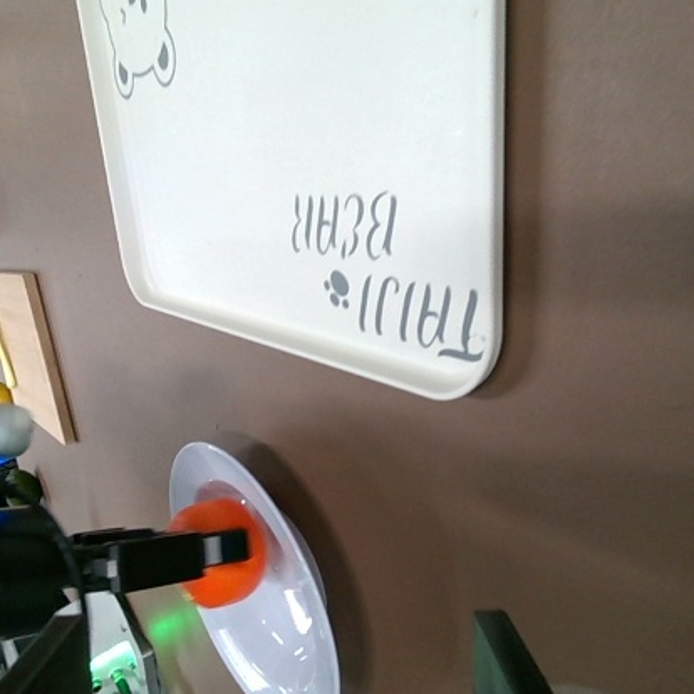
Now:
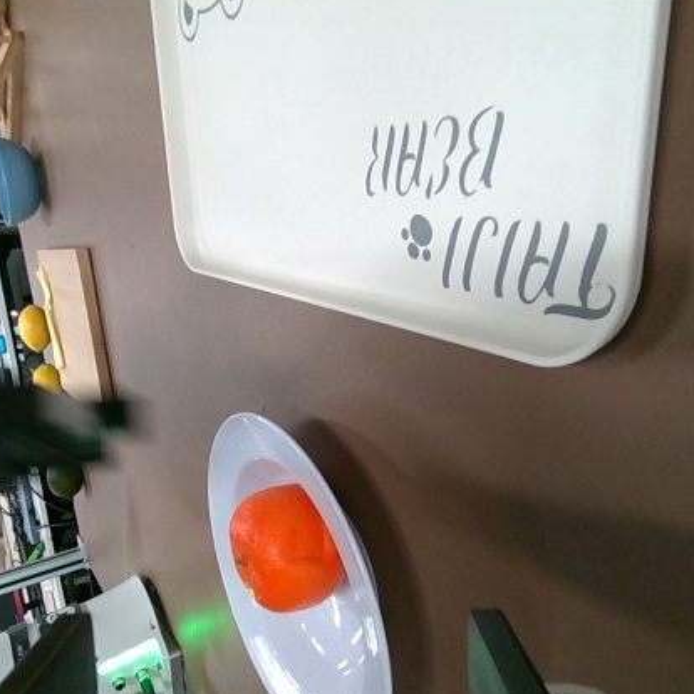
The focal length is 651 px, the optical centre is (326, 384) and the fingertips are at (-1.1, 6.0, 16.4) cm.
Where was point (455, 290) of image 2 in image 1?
[369, 334]
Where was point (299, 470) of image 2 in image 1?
[248, 490]
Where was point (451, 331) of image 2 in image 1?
[368, 368]
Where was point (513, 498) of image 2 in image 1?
[424, 508]
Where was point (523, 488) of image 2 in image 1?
[432, 498]
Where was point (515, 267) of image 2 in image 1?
[414, 318]
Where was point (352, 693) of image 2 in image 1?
[308, 675]
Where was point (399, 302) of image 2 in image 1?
[326, 341]
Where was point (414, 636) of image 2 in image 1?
[357, 624]
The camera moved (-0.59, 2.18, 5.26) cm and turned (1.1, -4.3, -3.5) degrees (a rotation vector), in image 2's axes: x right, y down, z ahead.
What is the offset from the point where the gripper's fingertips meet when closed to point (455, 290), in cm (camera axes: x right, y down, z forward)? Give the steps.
Same point in image 1: (369, 334)
Lens distortion: small
Without the rotation = (369, 334) rotated by (-1.1, 4.3, 3.5) degrees = (421, 350)
Parallax in y = 350 − 290 = 60 px
Pixels from centre = 350 − 384 = -34 px
Depth = (focal length × move down − pixels from centre × move ahead) / parallax = (651 × 2.18 − (-34) × 5.26) / 60 = (1419.18 − (-178.84)) / 60 = 1598.02 / 60 = 26.6 cm
Right of the camera = (x − centre x) × depth / focal length = (455 − 326) × 26.6 / 651 = 5.3 cm
Down from the camera = (y − centre y) × depth / focal length = (290 − 384) × 26.6 / 651 = -3.8 cm
From the fingertips = (right, down, depth) − fingertips = (5.3, -3.8, 26.6) − (-1.1, 6.0, 16.4) = (6.4, -9.8, 10.2) cm
Between the fingers? no
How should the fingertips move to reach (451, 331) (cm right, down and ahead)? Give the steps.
Same point in image 1: (368, 368)
Lens distortion: small
Without the rotation = (368, 368) rotated by (-1.1, 4.3, 3.5) degrees = (418, 385)
Parallax in y = 385 − 331 = 54 px
Pixels from centre = 385 − 384 = 1 px
Depth = (focal length × move down − pixels from centre × move ahead) / parallax = (651 × 2.18 − 1 × 5.26) / 54 = (1419.18 − 5.26) / 54 = 1413.92 / 54 = 26.2 cm
Right of the camera = (x − centre x) × depth / focal length = (451 − 326) × 26.2 / 651 = 5.0 cm
Down from the camera = (y − centre y) × depth / focal length = (331 − 384) × 26.2 / 651 = -2.1 cm
From the fingertips = (right, down, depth) − fingertips = (5.0, -2.1, 26.2) − (-1.1, 6.0, 16.4) = (6.1, -8.1, 9.8) cm
Between the fingers? no
